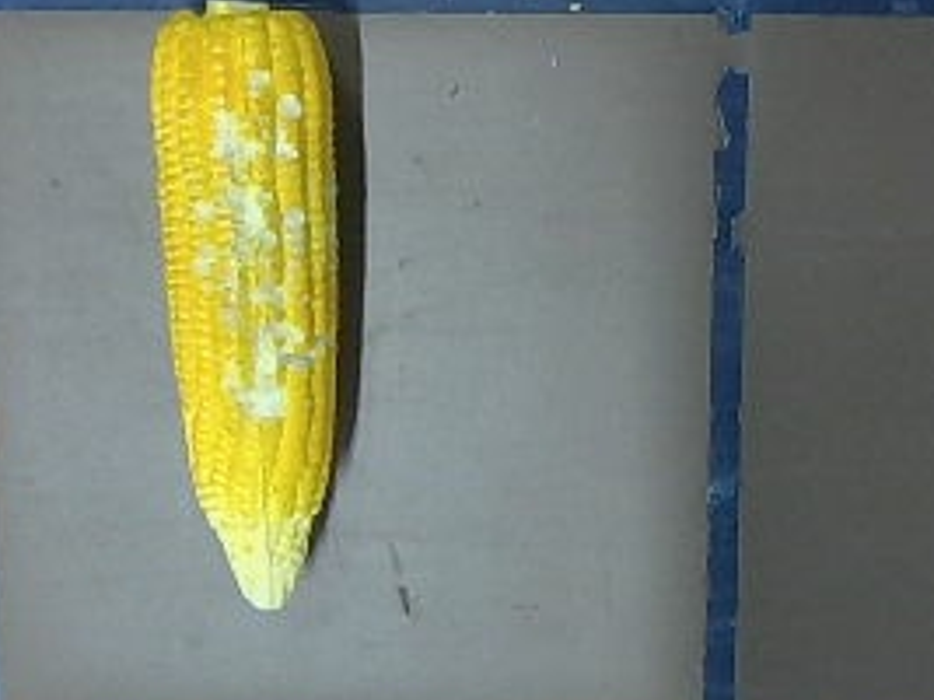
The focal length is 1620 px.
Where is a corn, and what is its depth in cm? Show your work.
Position in the image: (239, 75)
Edges: (236, 4), (268, 608)
Apparent size = √((268 − 236)² + (608 − 4)²) = 605 px
Actual size ≈ 18.3 cm
Depth = focal length × actual size / apparent size = 1620 × 18.3 / 605 = 49.0 cm
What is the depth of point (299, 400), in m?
0.470
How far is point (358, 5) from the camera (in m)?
0.493
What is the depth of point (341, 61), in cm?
49.5
